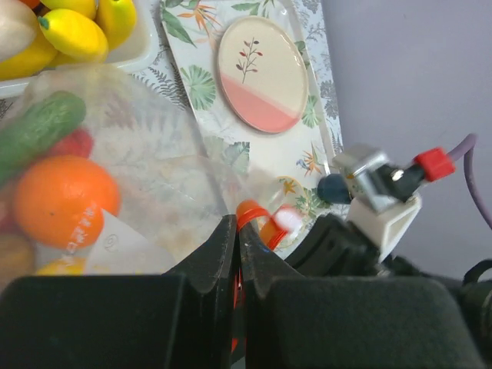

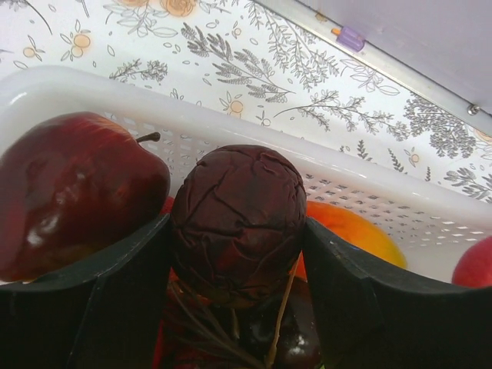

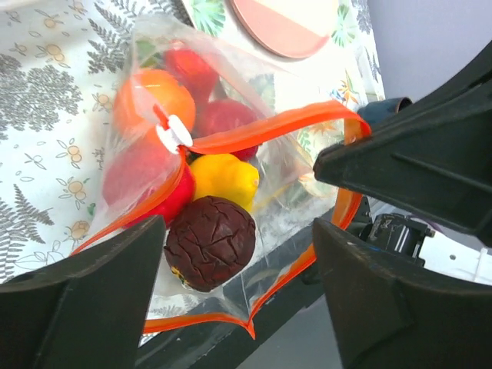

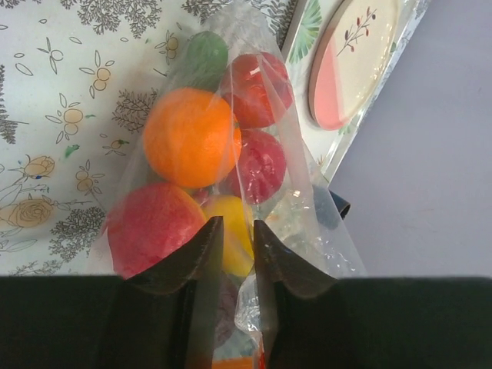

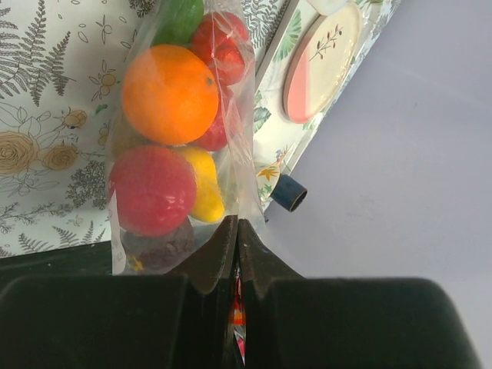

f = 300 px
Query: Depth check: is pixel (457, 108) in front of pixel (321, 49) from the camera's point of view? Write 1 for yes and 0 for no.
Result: 0
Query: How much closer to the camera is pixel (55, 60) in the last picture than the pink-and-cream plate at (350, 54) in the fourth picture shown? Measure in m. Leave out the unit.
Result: 0.195
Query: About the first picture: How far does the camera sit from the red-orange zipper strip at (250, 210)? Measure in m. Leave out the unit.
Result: 0.139
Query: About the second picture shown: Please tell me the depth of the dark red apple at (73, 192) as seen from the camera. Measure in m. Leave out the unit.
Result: 0.117
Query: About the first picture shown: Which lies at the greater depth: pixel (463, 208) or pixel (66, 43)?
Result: pixel (463, 208)
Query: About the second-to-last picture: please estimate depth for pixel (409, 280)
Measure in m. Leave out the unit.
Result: 0.033
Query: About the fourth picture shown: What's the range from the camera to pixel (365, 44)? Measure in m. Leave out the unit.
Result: 0.433
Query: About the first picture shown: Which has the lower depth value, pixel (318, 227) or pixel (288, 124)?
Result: pixel (318, 227)
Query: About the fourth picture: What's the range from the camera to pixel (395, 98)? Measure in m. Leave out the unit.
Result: 0.646
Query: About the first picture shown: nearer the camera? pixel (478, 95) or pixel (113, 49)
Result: pixel (113, 49)
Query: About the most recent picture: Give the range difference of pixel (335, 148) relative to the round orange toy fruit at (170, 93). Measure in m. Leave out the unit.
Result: 0.569
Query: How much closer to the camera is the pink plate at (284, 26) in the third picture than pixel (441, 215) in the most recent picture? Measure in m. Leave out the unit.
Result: 0.251
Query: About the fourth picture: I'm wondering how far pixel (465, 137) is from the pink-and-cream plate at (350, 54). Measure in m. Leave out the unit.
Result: 0.343
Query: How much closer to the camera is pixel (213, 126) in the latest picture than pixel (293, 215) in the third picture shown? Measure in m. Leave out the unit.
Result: 0.263
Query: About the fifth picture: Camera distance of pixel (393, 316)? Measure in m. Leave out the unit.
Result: 0.031
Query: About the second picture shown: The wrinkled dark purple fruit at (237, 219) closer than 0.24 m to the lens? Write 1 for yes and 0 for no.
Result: 1
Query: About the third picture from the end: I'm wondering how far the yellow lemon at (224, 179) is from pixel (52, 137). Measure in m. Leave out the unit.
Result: 0.175
